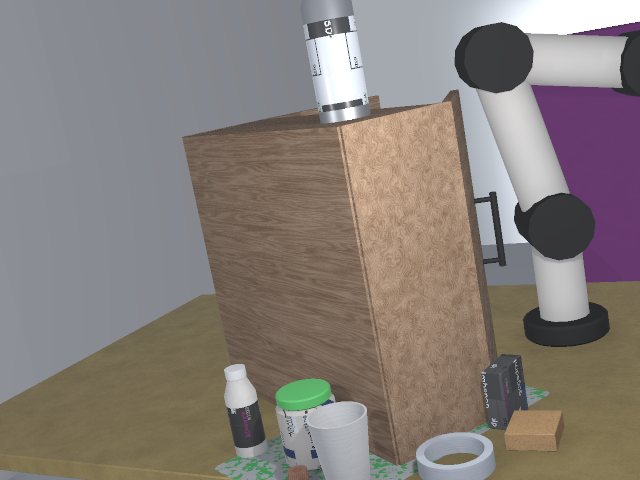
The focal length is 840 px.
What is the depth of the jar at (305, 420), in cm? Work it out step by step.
Real size ≈ 11.4 cm
Endpoints: (305, 379), (305, 465)
Size in the image = 465 − 379 = 86 px
Depth = focal length × real size ÷ size in the image = 840 × 11.4 ÷ 86 = 111.3 cm
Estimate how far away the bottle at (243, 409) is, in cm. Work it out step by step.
Real size ≈ 13.4 cm
Endpoints: (234, 365), (253, 456)
Size in the image = √((253 − 234)² + (456 − 365)²) = 93 px
Depth = focal length × real size ÷ size in the image = 840 × 13.4 ÷ 93 = 121.0 cm
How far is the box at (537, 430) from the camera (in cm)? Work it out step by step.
Real size ≈ 7.0 cm
Endpoints: (506, 430), (562, 430)
Size in the image = 562 − 506 = 56 px
Depth = focal length × real size ÷ size in the image = 840 × 7.0 ÷ 56 = 105.0 cm
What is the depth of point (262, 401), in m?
1.392
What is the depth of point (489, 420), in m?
1.144
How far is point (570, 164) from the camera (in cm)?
230.8
